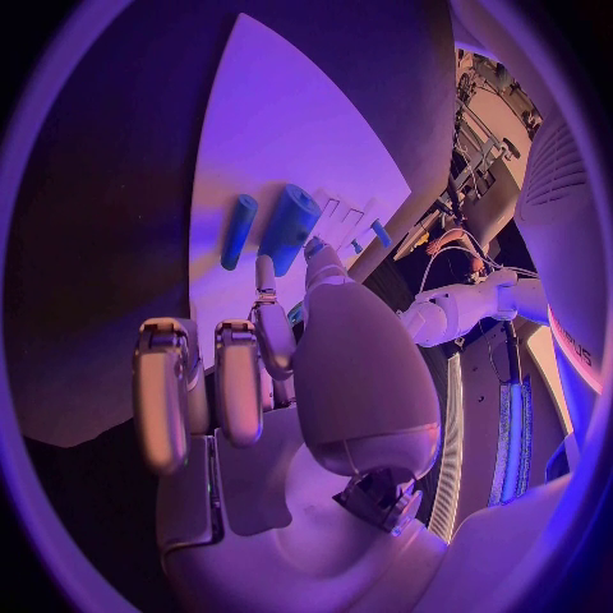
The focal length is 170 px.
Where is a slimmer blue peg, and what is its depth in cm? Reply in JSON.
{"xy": [239, 229], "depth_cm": 10.5}
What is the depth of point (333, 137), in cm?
10.7
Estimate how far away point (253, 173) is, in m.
0.096
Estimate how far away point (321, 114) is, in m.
0.087
